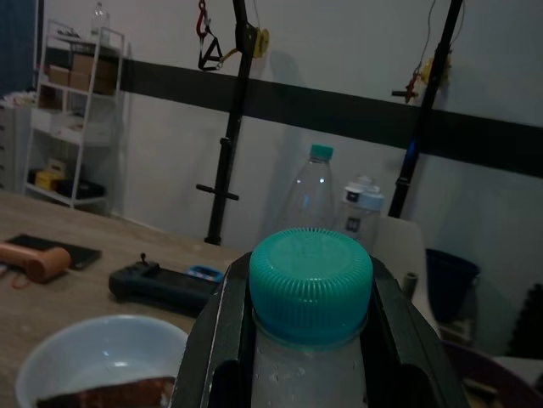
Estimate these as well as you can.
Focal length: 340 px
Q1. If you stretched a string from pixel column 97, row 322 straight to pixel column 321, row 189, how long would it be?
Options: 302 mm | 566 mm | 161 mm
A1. 302 mm

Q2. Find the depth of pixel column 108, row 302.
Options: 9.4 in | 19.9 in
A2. 19.9 in

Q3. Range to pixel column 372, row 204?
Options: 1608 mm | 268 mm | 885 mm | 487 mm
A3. 487 mm

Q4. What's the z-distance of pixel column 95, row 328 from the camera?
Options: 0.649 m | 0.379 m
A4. 0.379 m

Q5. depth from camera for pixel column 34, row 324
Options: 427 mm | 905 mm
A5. 427 mm

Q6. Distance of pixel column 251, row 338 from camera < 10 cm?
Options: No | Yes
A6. Yes

